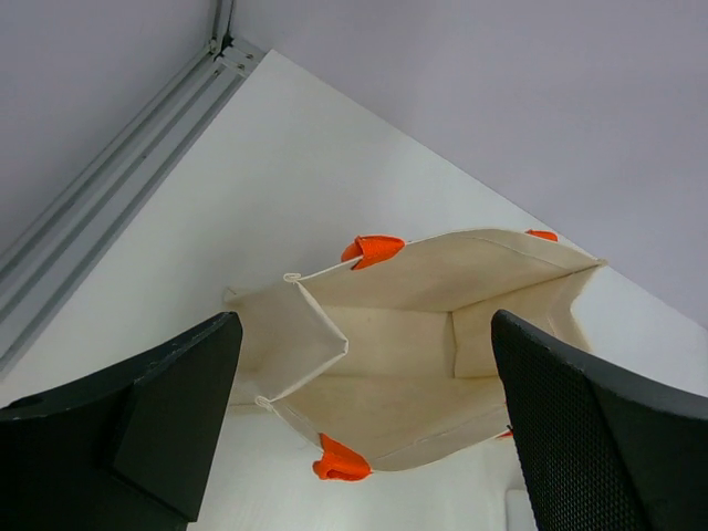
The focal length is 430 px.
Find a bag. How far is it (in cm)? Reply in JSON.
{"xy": [367, 351], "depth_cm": 56.8}
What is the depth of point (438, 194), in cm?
73.4
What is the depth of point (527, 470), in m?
0.115
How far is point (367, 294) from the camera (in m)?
0.541
